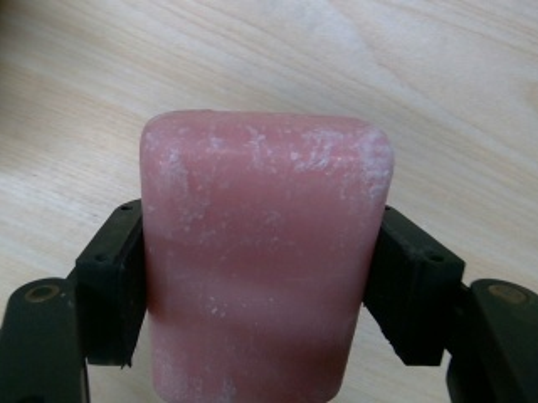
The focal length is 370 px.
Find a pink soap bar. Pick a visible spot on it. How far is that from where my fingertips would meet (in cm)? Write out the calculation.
Where the fingertips would meet: at (248, 222), depth ≈ 11.2 cm
Pink soap bar: at (266, 182), depth ≈ 7.1 cm
Ahead = object depth - fingertip depth = 7.1 - 11.2 = -4.1 cm
Right of the fingertips ≈ 0.0 cm
Down from the fingertips ≈ -1.0 cm
Straight-line distance = sqrt(ahead^2 + right^2 + down^2) = sqrt((-4.1)^2 + 0.0^2 + (-1.0)^2) = 4.2 cm
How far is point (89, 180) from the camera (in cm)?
15.7
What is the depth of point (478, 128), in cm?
14.0
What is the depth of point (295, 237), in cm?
7.5
